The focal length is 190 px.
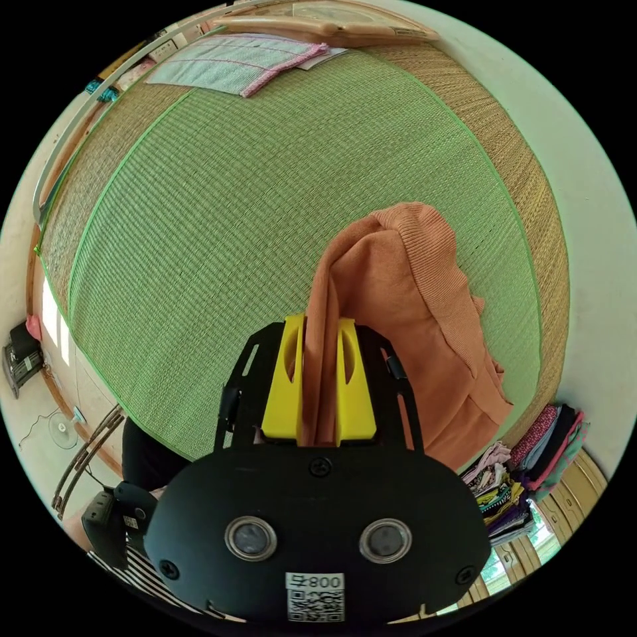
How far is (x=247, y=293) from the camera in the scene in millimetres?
161

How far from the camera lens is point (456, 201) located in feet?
0.47

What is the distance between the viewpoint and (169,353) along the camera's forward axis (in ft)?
0.55

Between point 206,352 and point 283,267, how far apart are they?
119mm

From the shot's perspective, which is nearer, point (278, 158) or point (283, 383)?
point (283, 383)

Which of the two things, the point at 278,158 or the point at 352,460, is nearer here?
the point at 352,460

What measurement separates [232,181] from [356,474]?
0.21 metres

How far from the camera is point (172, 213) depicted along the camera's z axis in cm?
13.1

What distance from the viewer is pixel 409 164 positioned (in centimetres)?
13.4

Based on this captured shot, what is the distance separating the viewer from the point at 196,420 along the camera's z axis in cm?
19.2

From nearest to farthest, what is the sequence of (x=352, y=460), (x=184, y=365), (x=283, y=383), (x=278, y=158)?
(x=352, y=460), (x=283, y=383), (x=278, y=158), (x=184, y=365)

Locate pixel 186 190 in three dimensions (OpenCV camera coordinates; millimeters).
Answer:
(-132, -130, 126)

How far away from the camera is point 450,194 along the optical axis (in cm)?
14.3

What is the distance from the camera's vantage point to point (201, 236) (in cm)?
14.2

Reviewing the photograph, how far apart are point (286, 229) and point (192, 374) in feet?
0.61

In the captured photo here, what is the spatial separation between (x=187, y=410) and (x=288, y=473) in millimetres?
229

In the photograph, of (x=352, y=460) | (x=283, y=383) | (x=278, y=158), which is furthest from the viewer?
(x=278, y=158)

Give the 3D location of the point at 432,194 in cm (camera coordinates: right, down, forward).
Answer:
(11.4, -13.0, 14.3)

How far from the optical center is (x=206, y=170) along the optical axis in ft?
0.40

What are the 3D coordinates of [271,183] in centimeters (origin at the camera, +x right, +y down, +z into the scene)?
(-4.4, -12.3, 13.5)

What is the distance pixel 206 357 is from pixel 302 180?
0.20 m

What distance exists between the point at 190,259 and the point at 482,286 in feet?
1.07

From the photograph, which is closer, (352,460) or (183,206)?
(352,460)
